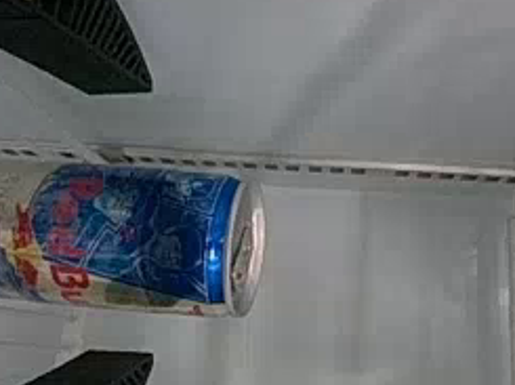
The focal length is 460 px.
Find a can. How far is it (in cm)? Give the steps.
Position in the image: (125, 236)
Opposite edges: (94, 304), (106, 168)
Span in the image = sqrt((106 - 94)^2 + (304 - 168)^2) = 137 px
True span: about 4.7 cm
Depth = focal length * true span / span in the image = 460 * 4.7 / 137 = 15.8 cm
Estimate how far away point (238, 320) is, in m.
0.310
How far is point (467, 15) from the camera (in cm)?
16.3
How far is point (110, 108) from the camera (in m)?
0.252
